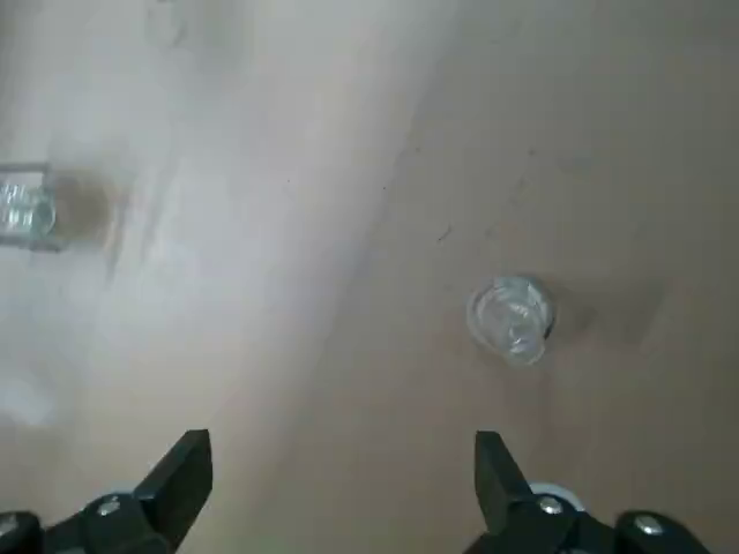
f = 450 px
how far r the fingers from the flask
37.8cm
